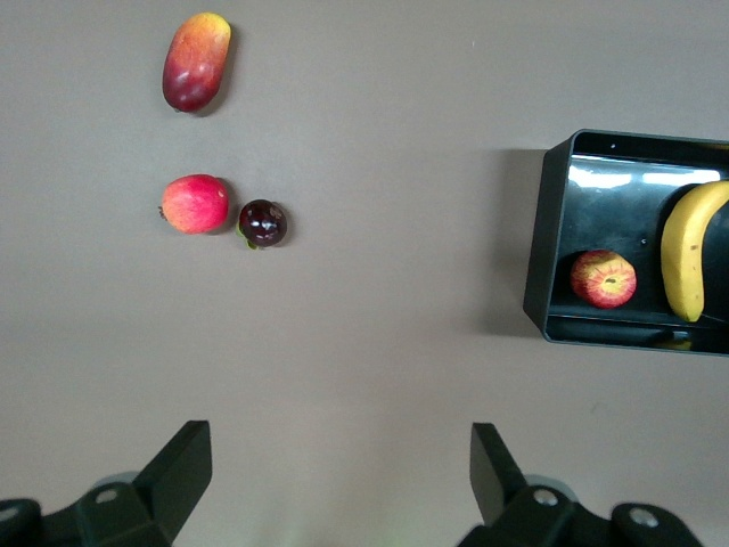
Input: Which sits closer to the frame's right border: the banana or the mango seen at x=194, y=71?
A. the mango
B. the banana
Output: B.
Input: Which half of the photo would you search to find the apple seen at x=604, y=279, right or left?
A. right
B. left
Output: A.
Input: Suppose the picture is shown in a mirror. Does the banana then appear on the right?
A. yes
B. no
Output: B.
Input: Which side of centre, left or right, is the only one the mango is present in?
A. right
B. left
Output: B.
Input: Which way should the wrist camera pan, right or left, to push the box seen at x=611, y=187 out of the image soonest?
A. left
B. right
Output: A.
